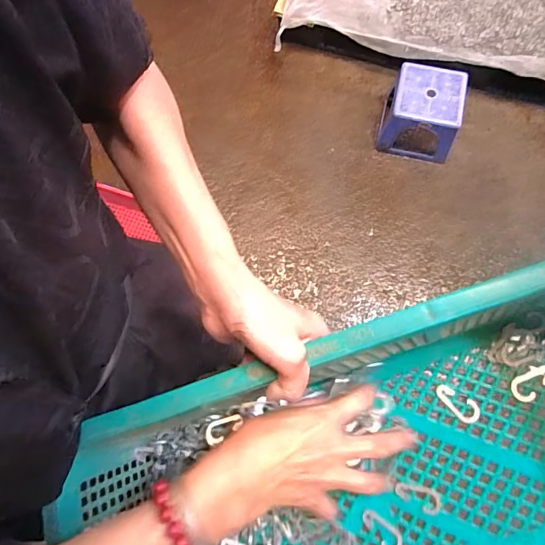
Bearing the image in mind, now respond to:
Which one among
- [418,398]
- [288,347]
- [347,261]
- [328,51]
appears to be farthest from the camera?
[328,51]

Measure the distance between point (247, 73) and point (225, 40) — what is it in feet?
0.741

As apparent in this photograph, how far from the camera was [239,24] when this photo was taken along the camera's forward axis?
64.34 inches

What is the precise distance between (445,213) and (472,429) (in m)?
1.130

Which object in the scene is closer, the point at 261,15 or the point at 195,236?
the point at 195,236

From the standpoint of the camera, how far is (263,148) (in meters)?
1.474

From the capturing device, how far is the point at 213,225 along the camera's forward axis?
11.87 inches

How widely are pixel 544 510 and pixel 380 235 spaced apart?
3.547 feet

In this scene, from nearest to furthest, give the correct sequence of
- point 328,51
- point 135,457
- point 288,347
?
point 288,347 < point 135,457 < point 328,51

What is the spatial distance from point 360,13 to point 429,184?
697 millimetres

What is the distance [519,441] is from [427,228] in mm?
1091

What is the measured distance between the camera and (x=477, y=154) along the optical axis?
141.2cm

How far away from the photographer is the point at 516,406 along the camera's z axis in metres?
0.361

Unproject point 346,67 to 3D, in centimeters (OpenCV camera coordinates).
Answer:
(28.9, -79.9, 149.9)

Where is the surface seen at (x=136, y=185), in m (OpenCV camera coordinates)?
(-0.105, -0.069, 0.315)

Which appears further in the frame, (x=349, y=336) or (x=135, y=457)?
(x=135, y=457)

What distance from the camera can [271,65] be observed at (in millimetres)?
1533

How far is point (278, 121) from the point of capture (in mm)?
1501

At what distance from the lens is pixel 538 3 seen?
141.9 cm

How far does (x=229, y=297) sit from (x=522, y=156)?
4.994ft

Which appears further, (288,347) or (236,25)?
(236,25)

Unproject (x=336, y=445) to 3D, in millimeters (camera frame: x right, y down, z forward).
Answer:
(50, 131, 340)

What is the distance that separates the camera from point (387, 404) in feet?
1.299
